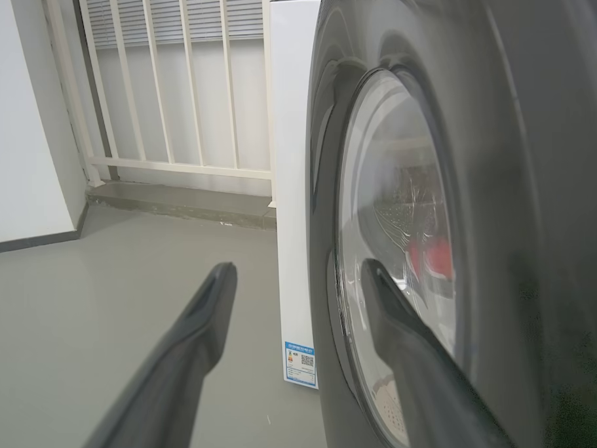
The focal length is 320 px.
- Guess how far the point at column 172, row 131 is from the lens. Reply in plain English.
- It's 161 cm away.
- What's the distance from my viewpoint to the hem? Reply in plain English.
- This photo doesn't show any hem.
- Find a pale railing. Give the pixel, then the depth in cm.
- column 160, row 83, 151 cm
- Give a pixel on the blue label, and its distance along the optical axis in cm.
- column 300, row 364, 67 cm
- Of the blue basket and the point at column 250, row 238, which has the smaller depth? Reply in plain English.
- This image doesn't seem to have a blue basket in it.
